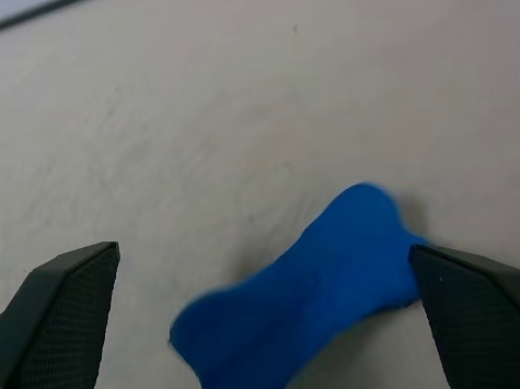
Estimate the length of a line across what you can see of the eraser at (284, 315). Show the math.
Actual size ≈ 7.3 cm
Opposite edges: (198, 378), (406, 226)
Size in pixels = sqrt((406 - 198)^2 + (378 - 226)^2) = 258 px
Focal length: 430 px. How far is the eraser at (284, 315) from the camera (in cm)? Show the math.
Distance = focal length * actual size / size in pixels = 430 * 7.3 / 258 = 12.2 cm
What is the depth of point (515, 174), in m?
0.128
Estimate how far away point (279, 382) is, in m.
0.111
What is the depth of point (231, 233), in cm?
14.5
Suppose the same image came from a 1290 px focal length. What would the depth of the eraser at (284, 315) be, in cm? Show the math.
Distance = focal length * actual size / size in pixels = 1290 * 7.3 / 258 = 36.5 cm
